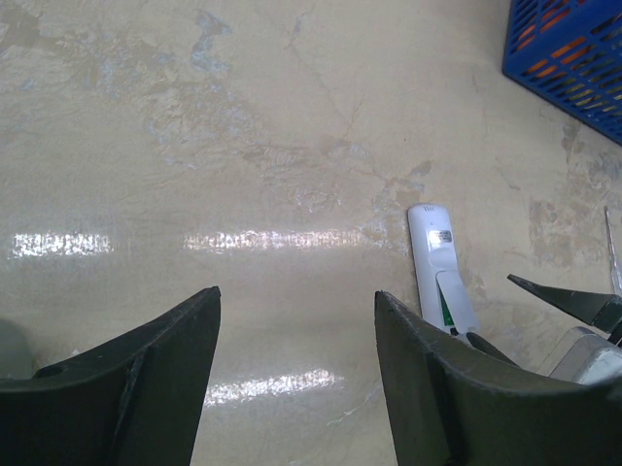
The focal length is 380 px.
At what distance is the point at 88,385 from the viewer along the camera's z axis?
0.062 m

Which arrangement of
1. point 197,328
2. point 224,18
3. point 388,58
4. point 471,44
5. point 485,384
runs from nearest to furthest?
point 485,384
point 197,328
point 224,18
point 388,58
point 471,44

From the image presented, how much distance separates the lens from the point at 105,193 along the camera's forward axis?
0.924ft

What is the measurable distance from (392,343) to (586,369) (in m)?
0.118

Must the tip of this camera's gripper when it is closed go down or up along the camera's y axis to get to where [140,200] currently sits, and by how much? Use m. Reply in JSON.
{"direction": "up", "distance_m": 0.052}

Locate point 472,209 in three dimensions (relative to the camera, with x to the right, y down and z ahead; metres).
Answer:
(0.171, -0.030, 0.415)

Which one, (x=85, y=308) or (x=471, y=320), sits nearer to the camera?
(x=85, y=308)

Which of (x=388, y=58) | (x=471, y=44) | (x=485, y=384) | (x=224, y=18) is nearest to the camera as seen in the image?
(x=485, y=384)

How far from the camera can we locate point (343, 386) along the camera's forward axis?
33.1cm

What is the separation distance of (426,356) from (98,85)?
317 mm

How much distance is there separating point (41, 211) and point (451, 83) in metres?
0.415

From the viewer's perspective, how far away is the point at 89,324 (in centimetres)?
26.6

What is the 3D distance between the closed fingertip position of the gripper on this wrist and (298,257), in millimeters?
184

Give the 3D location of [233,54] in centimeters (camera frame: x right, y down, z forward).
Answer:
(-7.4, -16.2, 33.6)

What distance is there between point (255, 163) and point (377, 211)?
12.5 centimetres

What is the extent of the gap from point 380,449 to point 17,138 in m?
0.380

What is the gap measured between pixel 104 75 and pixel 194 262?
0.163 m

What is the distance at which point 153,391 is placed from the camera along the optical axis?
0.283ft

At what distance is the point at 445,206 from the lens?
401 millimetres

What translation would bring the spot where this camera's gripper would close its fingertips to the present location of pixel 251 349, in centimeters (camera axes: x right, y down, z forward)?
(-4.5, 6.8, 15.7)

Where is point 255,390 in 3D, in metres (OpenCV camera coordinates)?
(-0.050, 0.124, 0.302)

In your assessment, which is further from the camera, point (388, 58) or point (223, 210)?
point (388, 58)

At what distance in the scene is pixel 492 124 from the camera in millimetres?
445

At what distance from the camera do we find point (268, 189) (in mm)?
330

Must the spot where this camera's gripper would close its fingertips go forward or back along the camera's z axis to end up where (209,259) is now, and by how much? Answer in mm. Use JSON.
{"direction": "forward", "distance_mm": 155}

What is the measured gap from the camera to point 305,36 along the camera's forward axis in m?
0.366
